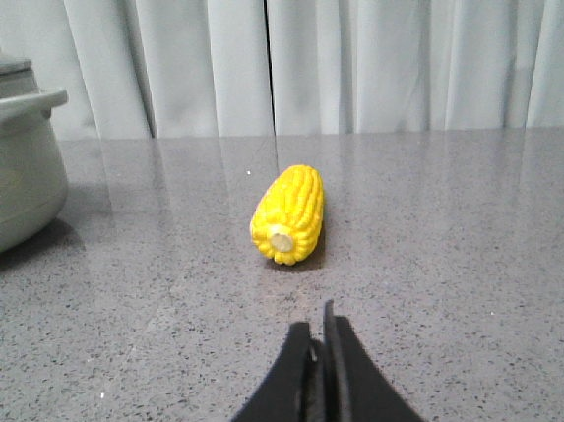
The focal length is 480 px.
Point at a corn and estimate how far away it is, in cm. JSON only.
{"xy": [285, 226], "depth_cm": 34.0}
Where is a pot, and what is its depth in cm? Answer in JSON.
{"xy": [33, 181], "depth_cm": 38.8}
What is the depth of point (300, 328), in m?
0.109
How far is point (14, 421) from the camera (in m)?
0.231
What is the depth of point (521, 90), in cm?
73.3
